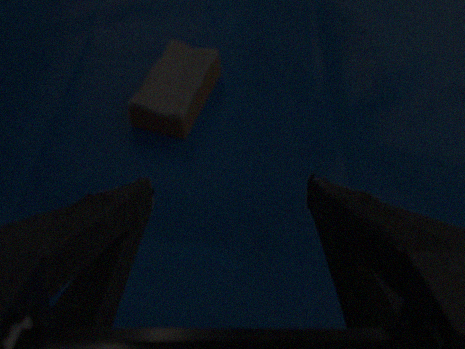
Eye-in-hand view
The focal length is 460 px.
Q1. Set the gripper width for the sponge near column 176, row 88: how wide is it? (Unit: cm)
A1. 6.3 cm

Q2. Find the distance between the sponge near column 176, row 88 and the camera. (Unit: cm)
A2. 44.1 cm

